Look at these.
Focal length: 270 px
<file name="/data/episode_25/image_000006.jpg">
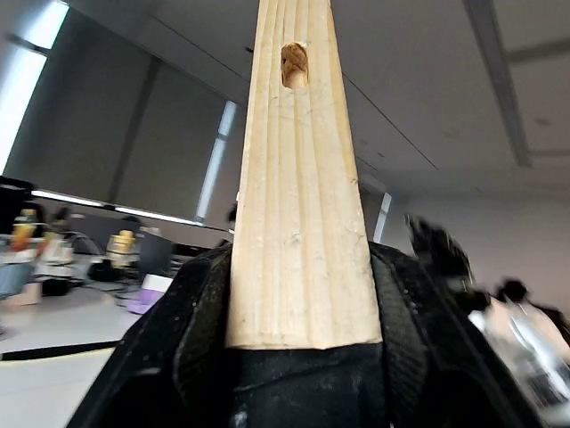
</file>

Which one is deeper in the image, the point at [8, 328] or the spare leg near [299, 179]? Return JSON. {"answer": "point at [8, 328]"}
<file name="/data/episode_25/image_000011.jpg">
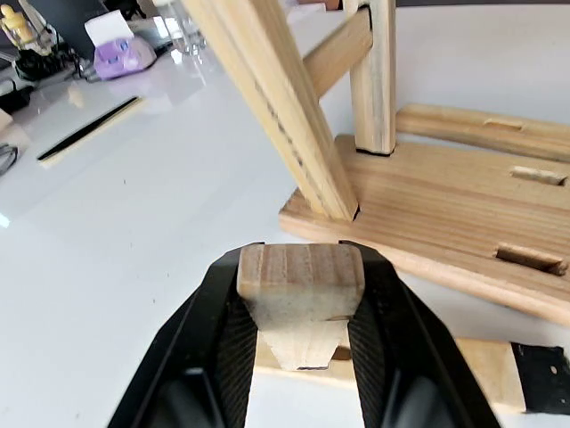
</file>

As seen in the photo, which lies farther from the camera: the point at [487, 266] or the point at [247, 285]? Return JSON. {"answer": "point at [487, 266]"}
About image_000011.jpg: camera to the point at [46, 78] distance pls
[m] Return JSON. {"answer_m": 0.812}
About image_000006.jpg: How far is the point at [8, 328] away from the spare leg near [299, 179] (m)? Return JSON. {"answer_m": 0.806}
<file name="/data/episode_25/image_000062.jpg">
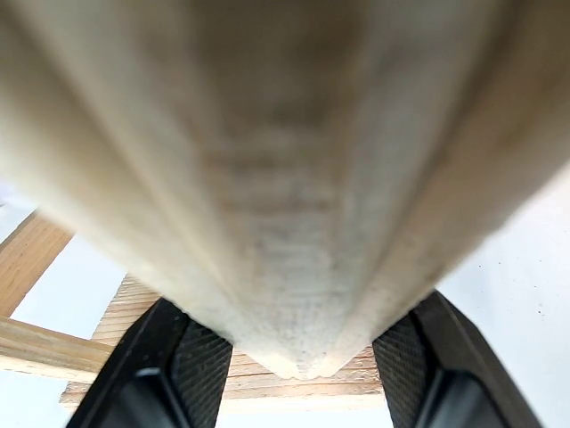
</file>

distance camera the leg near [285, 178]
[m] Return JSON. {"answer_m": 0.043}
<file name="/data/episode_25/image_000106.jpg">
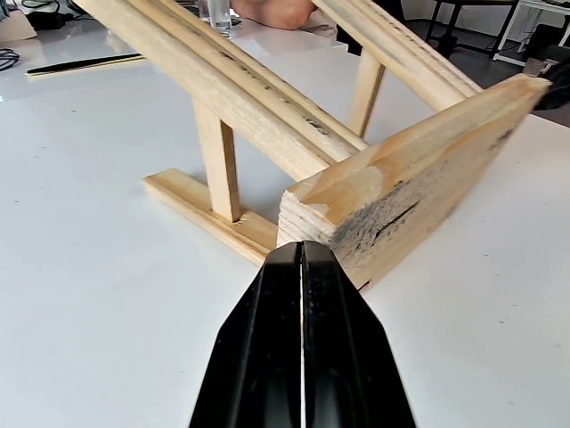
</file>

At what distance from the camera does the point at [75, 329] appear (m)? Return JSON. {"answer_m": 0.178}
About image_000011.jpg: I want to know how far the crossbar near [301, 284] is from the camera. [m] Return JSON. {"answer_m": 0.068}
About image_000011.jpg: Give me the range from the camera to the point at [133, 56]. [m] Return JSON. {"answer_m": 0.630}
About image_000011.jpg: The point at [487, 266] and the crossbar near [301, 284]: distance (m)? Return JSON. {"answer_m": 0.166}
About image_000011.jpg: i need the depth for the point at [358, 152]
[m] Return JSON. {"answer_m": 0.274}
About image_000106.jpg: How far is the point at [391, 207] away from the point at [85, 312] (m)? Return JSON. {"answer_m": 0.210}
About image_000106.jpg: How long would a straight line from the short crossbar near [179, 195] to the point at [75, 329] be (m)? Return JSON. {"answer_m": 0.128}
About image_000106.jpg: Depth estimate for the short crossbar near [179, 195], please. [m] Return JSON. {"answer_m": 0.252}
